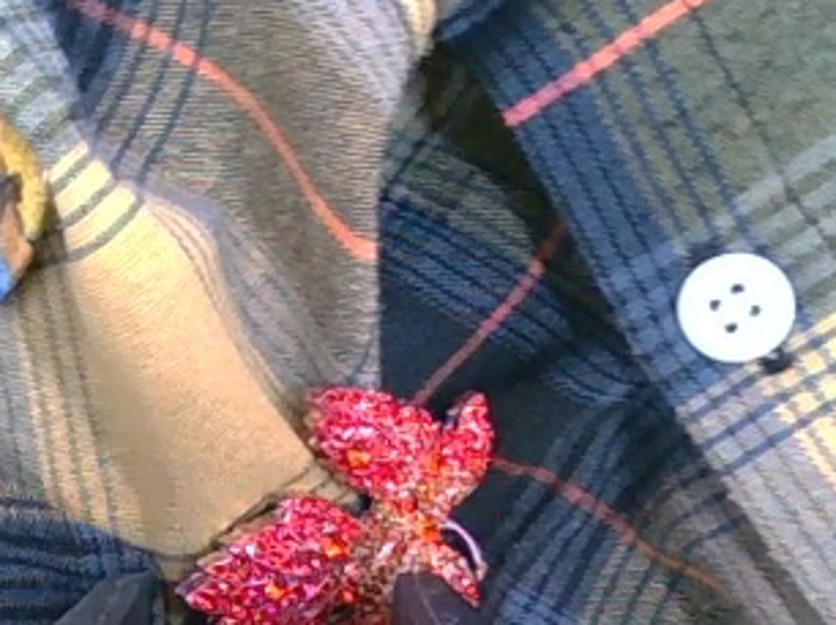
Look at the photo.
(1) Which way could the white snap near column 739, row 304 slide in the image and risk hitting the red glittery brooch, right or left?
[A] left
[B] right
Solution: A
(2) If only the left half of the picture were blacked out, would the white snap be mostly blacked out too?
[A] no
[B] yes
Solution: A
